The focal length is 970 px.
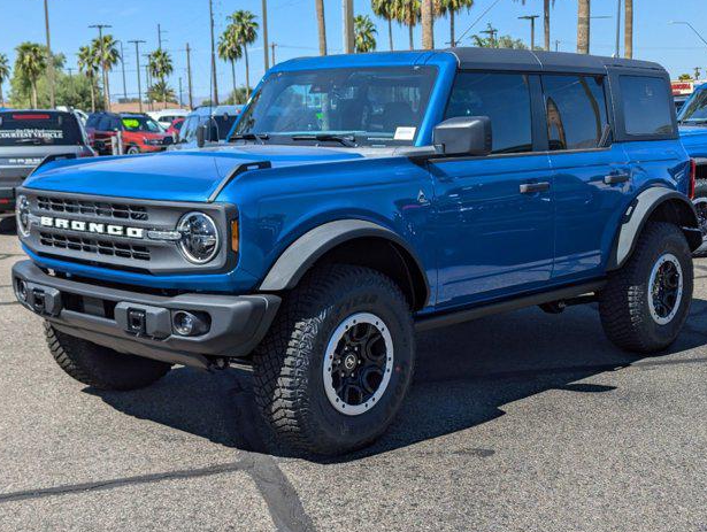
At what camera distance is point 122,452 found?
15.3ft

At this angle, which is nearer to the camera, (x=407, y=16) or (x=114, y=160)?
(x=114, y=160)

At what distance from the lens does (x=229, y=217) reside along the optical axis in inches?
158

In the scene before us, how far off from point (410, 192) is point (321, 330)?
0.92 m

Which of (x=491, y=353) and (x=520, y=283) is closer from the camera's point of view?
(x=520, y=283)

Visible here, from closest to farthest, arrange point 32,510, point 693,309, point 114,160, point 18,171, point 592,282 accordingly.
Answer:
point 32,510
point 114,160
point 592,282
point 693,309
point 18,171

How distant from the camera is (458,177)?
199 inches

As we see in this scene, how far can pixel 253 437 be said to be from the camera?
16.0 feet

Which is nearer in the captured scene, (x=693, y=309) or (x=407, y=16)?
(x=693, y=309)

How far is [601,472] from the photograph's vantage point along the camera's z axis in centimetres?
433

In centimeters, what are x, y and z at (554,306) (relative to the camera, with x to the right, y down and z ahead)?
(128, 26, 617)

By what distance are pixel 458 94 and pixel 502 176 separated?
0.51m

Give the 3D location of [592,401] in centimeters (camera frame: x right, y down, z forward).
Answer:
(135, 76, 545)

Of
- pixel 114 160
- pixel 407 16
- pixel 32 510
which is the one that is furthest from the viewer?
pixel 407 16

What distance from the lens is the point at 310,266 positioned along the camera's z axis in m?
4.28

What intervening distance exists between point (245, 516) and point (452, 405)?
1827 mm

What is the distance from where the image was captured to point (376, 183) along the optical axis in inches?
184

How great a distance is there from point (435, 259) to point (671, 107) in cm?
289

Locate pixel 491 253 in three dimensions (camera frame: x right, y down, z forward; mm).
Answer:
(749, -69, 5247)

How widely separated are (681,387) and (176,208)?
3268 mm

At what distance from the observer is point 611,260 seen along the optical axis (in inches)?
242

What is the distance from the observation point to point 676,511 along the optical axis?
12.8ft

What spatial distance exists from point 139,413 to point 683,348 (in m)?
3.77
